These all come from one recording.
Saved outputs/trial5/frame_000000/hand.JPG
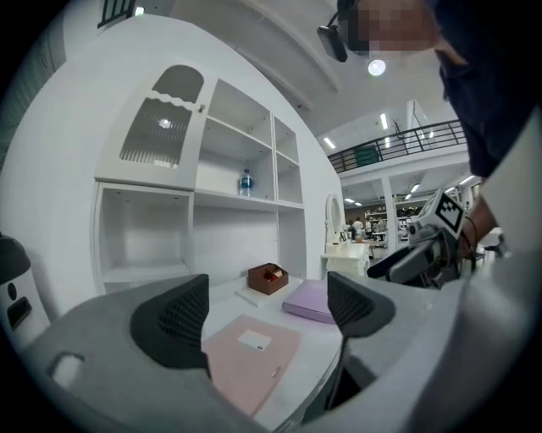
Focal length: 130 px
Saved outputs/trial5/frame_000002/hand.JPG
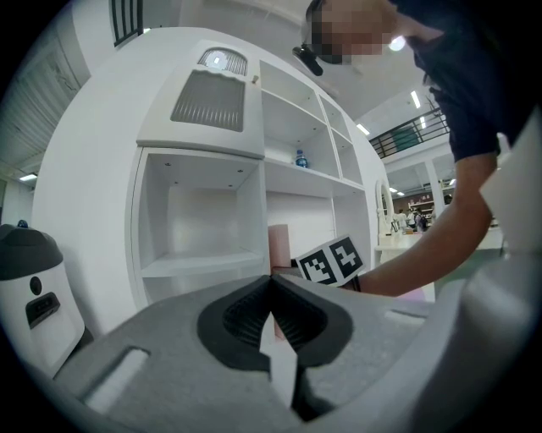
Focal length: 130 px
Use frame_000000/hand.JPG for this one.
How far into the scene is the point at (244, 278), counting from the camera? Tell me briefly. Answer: 0.72 meters or so.
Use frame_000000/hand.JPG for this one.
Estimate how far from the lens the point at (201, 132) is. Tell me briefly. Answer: Approximately 0.38 meters.
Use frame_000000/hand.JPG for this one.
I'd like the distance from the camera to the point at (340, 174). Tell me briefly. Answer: Around 3.92 meters.
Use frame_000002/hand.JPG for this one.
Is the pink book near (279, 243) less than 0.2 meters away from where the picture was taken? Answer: no
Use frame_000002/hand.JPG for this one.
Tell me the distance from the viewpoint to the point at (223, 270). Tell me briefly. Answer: 0.24 meters.
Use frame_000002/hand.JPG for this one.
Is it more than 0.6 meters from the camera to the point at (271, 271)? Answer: no
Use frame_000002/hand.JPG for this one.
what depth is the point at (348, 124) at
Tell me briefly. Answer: Looks like 1.32 meters.
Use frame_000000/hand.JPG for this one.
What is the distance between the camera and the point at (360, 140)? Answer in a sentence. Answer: It's 3.67 meters away.
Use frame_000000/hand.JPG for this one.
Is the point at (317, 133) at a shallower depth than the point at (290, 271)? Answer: no
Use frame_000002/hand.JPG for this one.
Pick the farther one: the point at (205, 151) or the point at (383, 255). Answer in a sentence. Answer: The point at (383, 255) is further away.
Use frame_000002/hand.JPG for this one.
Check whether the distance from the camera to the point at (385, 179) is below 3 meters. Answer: yes
